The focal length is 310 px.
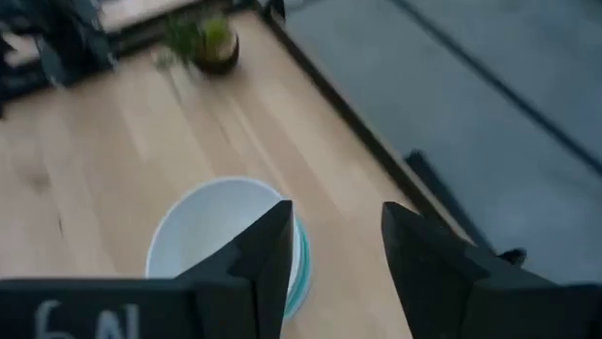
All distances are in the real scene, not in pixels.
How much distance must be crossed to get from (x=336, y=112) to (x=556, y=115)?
1.773 meters

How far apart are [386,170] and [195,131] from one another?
341mm

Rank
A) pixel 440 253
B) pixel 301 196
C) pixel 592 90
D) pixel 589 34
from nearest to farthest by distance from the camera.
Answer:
pixel 440 253, pixel 301 196, pixel 592 90, pixel 589 34

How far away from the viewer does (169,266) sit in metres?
0.325

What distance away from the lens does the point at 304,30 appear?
76.79 inches

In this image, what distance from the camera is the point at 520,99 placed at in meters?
1.743

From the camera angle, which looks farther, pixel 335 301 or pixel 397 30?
pixel 397 30

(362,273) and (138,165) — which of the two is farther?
(138,165)

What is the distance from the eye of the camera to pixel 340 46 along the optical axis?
1.896 meters

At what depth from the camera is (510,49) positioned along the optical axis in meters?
1.918

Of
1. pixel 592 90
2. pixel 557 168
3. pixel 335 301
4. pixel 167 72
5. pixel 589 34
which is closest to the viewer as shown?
pixel 335 301

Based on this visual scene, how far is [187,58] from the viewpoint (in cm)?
54.4

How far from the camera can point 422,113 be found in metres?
1.693

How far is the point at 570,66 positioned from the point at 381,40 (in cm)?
115.3

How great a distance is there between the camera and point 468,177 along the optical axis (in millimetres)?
1522

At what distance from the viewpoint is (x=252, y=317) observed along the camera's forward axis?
65mm

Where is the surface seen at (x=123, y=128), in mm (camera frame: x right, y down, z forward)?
(-317, -73, 553)

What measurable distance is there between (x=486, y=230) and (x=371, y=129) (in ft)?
3.879

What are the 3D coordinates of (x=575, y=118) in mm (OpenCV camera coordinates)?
(1520, -279, 1689)

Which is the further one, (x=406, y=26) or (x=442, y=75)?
(x=406, y=26)

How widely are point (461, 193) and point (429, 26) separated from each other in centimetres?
116.6

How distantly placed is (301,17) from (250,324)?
7.167ft

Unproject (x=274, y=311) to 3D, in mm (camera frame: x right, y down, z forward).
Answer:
(-7, 39, 86)
